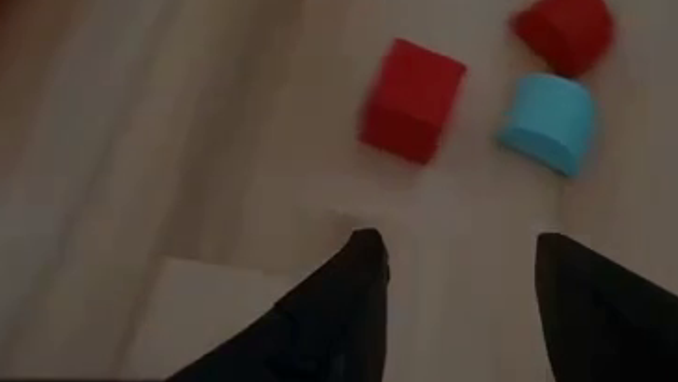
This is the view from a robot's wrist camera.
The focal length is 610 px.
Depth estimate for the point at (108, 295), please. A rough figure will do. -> About 21 cm.
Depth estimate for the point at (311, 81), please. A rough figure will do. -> About 24 cm.
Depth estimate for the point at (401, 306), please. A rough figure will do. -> About 21 cm.
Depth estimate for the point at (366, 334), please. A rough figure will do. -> About 8 cm.
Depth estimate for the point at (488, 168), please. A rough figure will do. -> About 23 cm.
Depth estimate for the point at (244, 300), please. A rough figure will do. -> About 21 cm.
